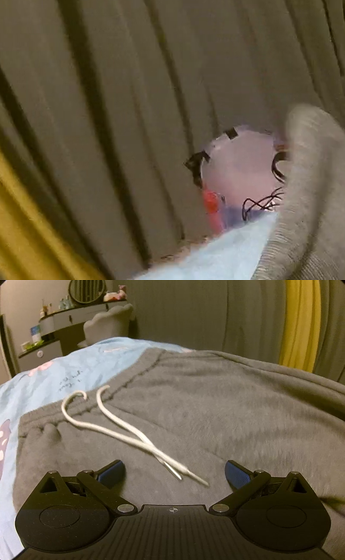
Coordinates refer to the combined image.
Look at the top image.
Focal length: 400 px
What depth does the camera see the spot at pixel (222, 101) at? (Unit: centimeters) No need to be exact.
112
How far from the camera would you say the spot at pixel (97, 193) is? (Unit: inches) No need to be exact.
43
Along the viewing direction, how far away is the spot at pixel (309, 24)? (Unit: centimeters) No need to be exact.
108
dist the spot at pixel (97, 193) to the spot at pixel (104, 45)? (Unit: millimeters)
403
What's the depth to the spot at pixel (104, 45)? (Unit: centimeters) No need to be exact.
103
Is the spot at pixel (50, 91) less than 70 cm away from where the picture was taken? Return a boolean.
False
